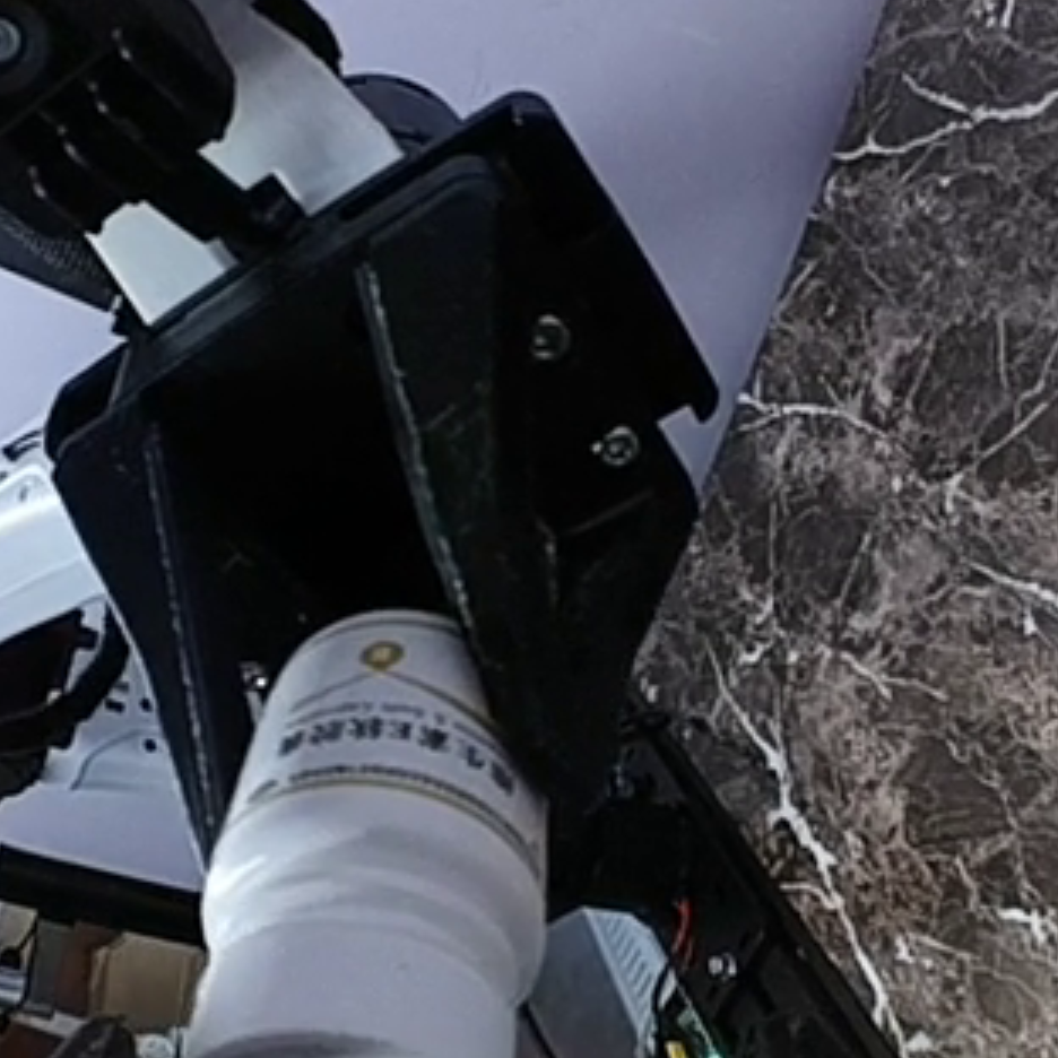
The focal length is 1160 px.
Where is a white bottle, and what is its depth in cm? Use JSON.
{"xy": [374, 886], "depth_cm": 9.5}
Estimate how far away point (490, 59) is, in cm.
67.2
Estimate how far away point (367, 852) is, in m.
0.097
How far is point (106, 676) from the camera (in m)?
0.482
